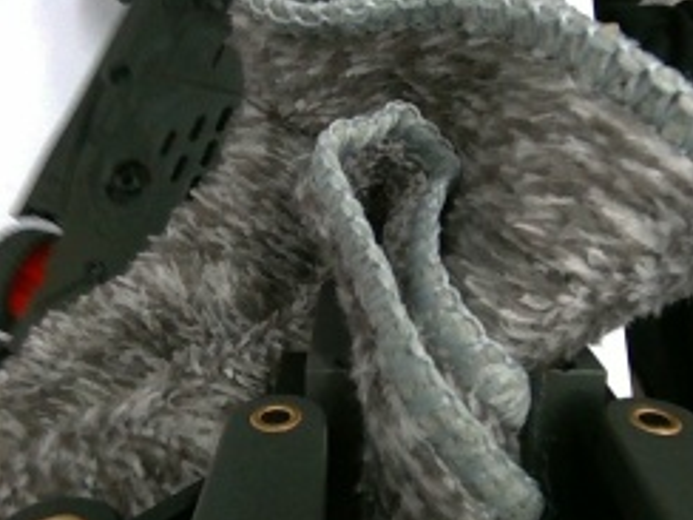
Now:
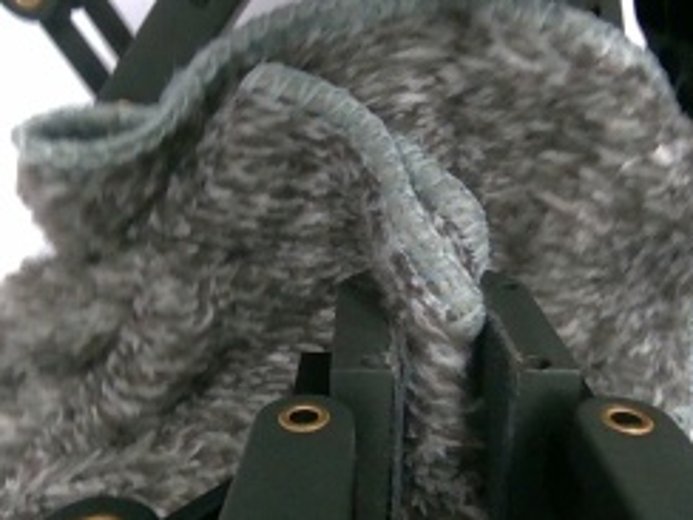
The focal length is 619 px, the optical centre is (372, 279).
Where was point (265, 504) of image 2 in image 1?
on the gripper
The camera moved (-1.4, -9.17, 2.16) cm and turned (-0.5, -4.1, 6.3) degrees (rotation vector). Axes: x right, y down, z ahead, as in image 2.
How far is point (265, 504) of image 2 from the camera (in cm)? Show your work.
Same point in image 1: it moves with the camera, so can't triangulate
Depth by eye ≈ 5.6 cm
